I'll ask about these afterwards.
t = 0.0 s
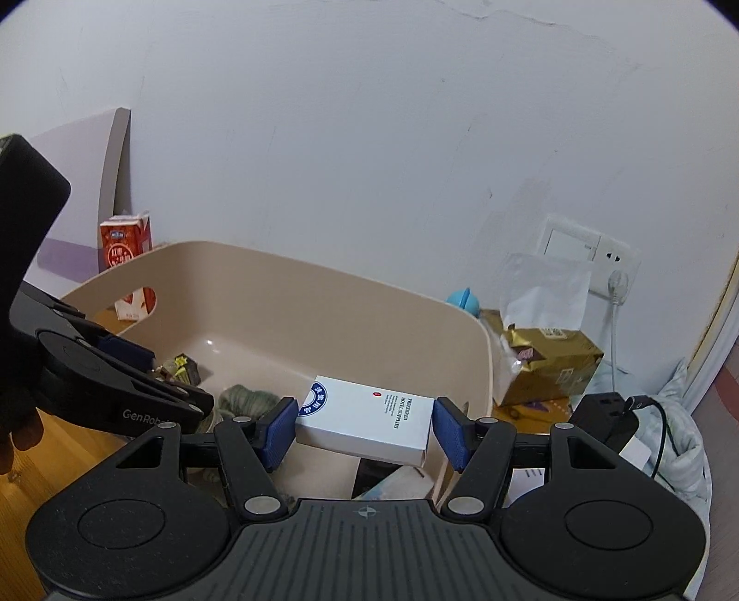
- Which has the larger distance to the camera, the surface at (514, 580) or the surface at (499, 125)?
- The surface at (499, 125).
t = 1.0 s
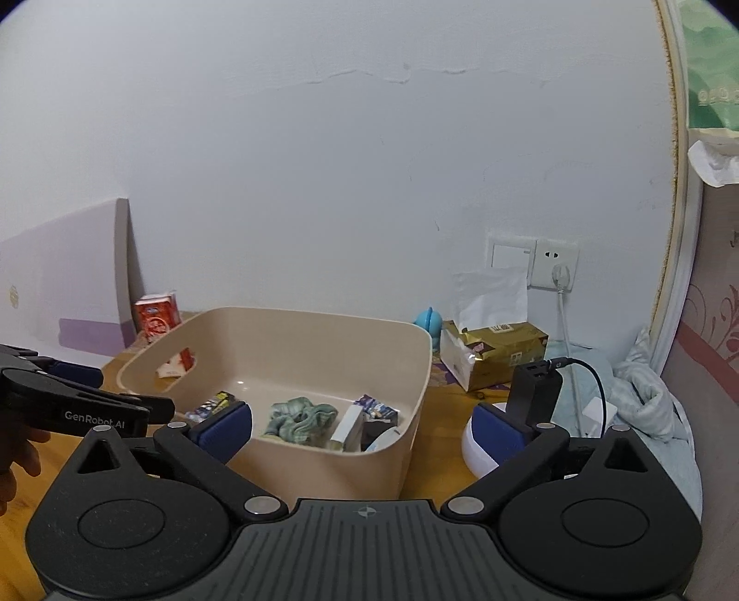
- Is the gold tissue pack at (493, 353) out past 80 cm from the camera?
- No.
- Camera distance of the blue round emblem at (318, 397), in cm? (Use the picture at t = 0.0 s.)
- 13.9 cm.
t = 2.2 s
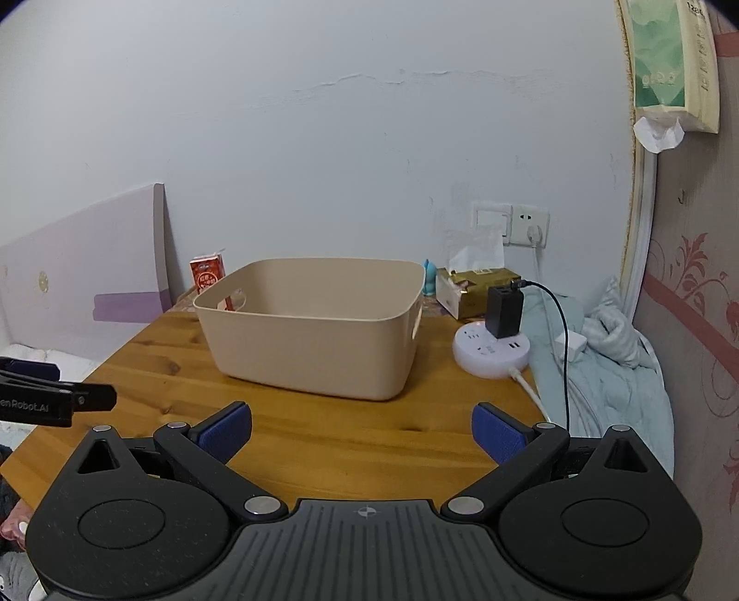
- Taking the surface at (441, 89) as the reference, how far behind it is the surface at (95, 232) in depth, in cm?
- 22.2 cm.
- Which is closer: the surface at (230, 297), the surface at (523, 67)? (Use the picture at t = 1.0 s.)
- The surface at (523, 67).
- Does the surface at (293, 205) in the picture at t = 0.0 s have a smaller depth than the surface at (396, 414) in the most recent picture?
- No.
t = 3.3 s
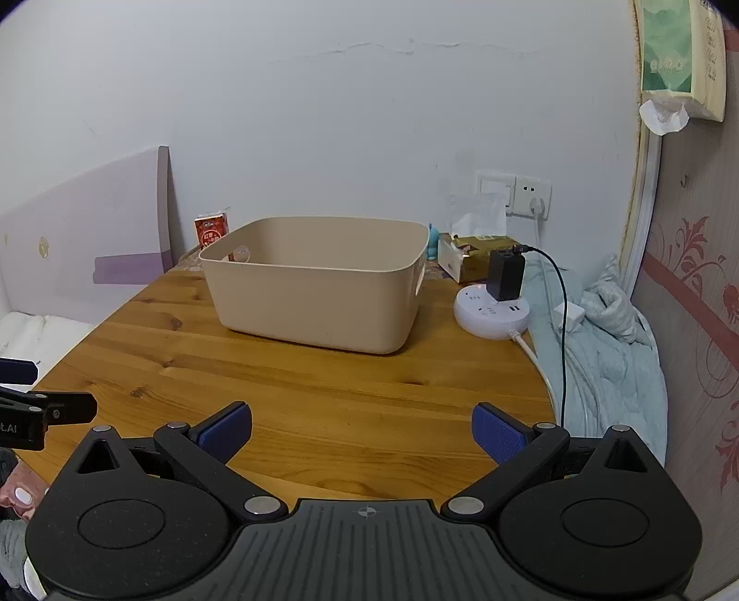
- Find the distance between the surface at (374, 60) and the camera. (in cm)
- 56.8 cm.
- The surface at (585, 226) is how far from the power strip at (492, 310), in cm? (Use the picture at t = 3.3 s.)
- 45.3 cm.
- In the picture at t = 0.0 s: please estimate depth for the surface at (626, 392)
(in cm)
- 43.4 cm.
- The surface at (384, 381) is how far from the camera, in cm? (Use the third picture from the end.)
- 40.7 cm.
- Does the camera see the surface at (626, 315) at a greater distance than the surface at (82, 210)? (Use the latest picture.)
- No.
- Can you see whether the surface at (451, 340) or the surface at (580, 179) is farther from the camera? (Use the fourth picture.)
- The surface at (580, 179).
